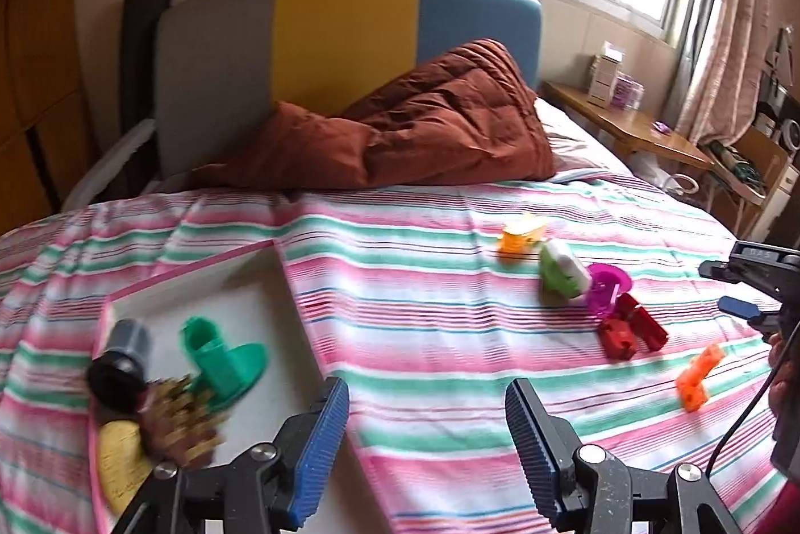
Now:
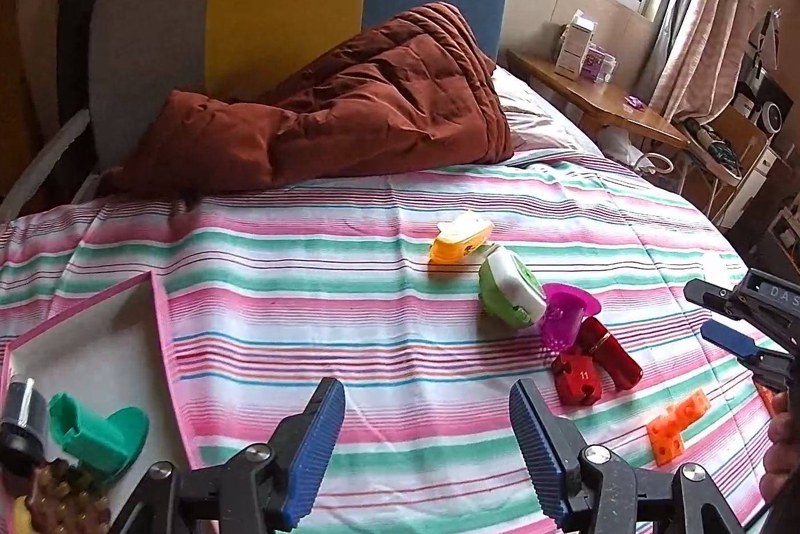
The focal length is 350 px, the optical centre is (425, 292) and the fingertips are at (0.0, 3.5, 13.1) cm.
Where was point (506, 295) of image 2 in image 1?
[561, 268]
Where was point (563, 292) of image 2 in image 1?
[604, 270]
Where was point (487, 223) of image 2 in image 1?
[543, 223]
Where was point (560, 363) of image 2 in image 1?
[603, 324]
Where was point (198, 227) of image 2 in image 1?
[305, 214]
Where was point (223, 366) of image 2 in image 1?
[342, 314]
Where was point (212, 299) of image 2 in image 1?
[327, 265]
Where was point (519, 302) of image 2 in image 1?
[571, 274]
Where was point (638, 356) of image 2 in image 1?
[665, 327]
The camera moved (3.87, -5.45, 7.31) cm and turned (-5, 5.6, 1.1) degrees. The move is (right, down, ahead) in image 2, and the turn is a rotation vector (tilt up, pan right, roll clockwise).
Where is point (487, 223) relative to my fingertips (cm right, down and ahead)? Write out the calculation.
Same point in image 1: (543, 223)
Lens distortion: too large to triangulate
Depth by eye ≈ 32.4 cm
Right of the camera ≈ 5.9 cm
Down from the camera ≈ -6.5 cm
From the fingertips = (right, down, depth) - fingertips = (5.9, -6.5, 32.4) - (0.0, 3.5, 13.1) = (5.9, -10.0, 19.3) cm
Would closing now pinch that exact spot? no
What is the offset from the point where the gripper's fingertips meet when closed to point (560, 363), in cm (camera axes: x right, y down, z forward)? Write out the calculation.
Same point in image 1: (603, 324)
Lens distortion: large, but it mostly cancels out here
With the camera's turn undone = (603, 324) rotated by (5, -5.6, -1.1) degrees = (562, 290)
Disparity in y = 290 - 363 = -73 px
Pixels from centre = 290 - 292 = -2 px
Depth = (focal length · move down - pixels from centre · move ahead) / disparity = (350 · (-5.45) - (-2) · 7.31) / (-73) = (-1907.5 - (-14.62)) / (-73) = -1892.88 / (-73) = 25.9 cm
Right of the camera ≈ 10.8 cm
Down from the camera ≈ 5.7 cm
From the fingertips = (right, down, depth) - fingertips = (10.8, 5.7, 25.9) - (0.0, 3.5, 13.1) = (10.8, 2.2, 12.8) cm
Would closing now pinch that exact spot? no
